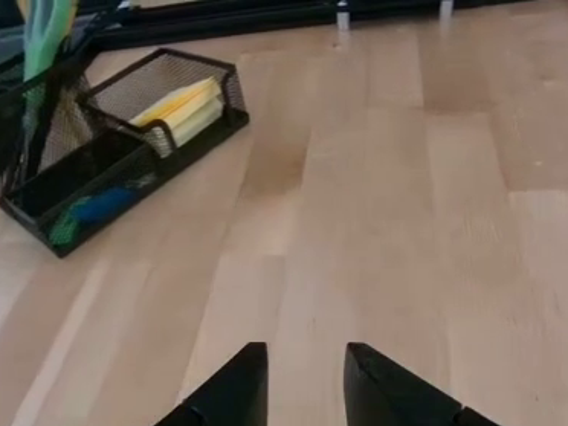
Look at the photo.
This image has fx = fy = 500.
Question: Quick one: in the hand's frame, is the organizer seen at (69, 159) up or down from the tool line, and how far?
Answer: Approximately 1.1cm up.

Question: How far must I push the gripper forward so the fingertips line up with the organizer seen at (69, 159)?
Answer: It's 30.9cm.

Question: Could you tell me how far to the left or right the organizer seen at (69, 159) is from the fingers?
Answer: About 16.7cm left, I think.

